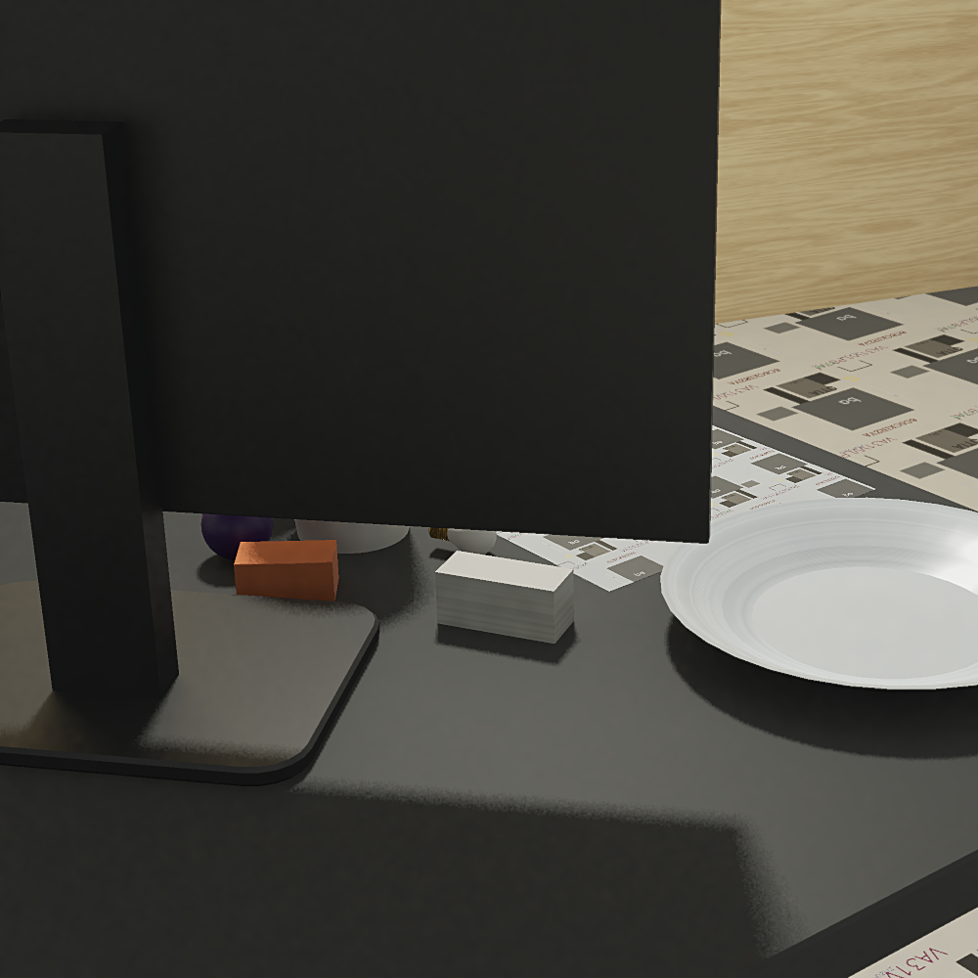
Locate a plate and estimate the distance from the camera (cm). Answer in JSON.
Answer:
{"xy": [838, 591], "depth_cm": 102.2}

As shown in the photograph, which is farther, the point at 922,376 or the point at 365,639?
the point at 922,376

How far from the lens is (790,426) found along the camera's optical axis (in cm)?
330.0

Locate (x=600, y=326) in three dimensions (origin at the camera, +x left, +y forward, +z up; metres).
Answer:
(-0.048, 0.833, 0.070)

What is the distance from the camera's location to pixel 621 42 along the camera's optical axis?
78.4 cm

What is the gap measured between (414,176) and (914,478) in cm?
236.8

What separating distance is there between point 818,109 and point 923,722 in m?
2.971

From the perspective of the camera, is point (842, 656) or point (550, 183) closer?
point (550, 183)

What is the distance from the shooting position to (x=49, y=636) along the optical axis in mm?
920

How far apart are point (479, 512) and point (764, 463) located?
1.188 ft

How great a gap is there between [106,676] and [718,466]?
0.433 meters

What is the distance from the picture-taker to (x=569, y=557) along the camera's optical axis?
3.536 ft

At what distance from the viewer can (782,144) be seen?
3724mm

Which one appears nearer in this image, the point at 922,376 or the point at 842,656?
the point at 842,656

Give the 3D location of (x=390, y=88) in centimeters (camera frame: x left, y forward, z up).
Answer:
(4.1, 81.1, 16.7)

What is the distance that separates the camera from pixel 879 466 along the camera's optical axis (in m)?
3.132

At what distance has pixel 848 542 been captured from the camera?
3.485 ft

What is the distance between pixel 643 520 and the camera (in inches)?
34.04
